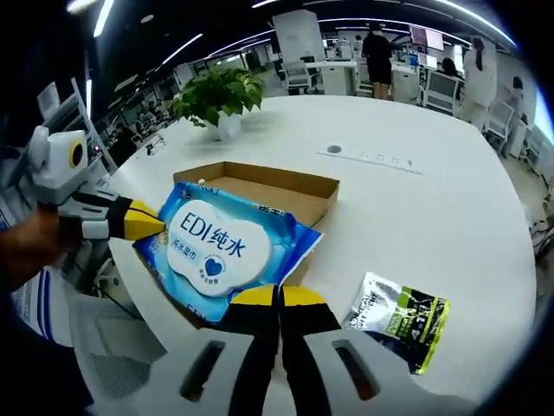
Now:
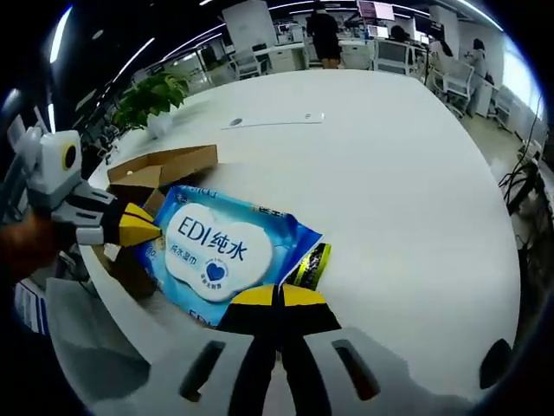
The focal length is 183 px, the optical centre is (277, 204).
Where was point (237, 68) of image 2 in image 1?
[287, 77]
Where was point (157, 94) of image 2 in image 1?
[233, 91]
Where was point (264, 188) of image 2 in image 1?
[395, 243]
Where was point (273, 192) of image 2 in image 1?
[405, 249]
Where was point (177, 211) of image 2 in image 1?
moved
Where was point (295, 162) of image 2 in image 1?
[416, 218]
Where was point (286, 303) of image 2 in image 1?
on the gripper
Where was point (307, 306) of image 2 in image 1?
on the gripper
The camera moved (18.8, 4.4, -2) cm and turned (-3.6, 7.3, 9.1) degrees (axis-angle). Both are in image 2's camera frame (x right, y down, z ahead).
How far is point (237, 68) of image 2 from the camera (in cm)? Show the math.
Same point in image 1: (287, 77)
Lens distortion: too large to triangulate
Depth ≈ 260.9 cm
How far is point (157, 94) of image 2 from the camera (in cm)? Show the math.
Same point in image 1: (233, 91)
Lens distortion: too large to triangulate
Depth ≈ 49.5 cm
